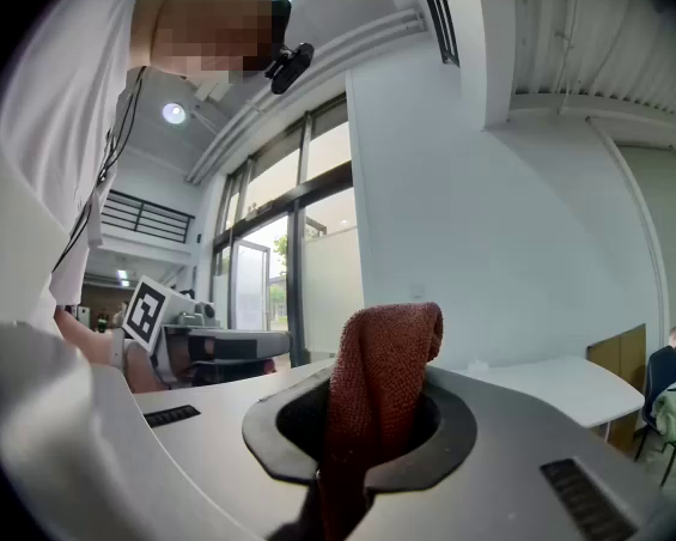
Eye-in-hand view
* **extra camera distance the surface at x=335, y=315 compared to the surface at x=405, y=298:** 61.7 cm
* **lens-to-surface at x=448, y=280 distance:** 96.1 cm
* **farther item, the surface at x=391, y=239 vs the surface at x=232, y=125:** The surface at x=232, y=125
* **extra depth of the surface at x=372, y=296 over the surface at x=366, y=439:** 113.7 cm
